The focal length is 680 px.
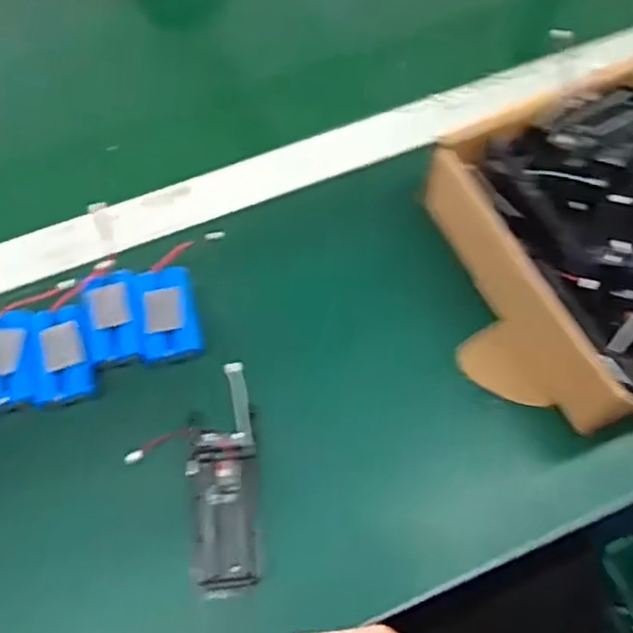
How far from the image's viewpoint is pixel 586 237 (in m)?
0.486

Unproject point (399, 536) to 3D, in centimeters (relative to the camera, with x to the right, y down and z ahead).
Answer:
(5.7, 15.1, 47.7)

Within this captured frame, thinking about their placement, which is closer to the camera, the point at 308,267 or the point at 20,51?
the point at 308,267

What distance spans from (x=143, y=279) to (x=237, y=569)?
0.200 m

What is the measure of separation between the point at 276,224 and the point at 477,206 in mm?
155

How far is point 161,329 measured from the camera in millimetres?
459

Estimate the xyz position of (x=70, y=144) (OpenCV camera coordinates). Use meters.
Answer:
(-0.348, -0.243, 0.954)

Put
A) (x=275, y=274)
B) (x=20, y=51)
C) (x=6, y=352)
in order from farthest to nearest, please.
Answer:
(x=20, y=51) > (x=275, y=274) > (x=6, y=352)

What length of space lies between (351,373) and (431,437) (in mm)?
74

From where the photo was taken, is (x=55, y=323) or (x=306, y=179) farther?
(x=306, y=179)

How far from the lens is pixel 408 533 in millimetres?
474

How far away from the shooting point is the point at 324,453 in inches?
19.88

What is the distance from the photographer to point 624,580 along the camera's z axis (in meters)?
0.592

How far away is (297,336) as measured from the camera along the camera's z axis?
0.521m

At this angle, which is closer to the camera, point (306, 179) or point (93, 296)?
point (93, 296)

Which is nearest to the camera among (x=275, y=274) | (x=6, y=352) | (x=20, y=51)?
(x=6, y=352)

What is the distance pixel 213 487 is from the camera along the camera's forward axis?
0.426 metres

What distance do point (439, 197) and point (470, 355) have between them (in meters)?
0.111

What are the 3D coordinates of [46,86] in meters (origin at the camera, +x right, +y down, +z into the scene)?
(-0.354, -0.302, 0.881)

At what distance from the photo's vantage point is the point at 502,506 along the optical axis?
0.449 metres

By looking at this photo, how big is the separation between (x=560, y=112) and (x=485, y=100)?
0.084m

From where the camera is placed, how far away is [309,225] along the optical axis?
1.718 ft

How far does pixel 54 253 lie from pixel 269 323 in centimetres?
16.7
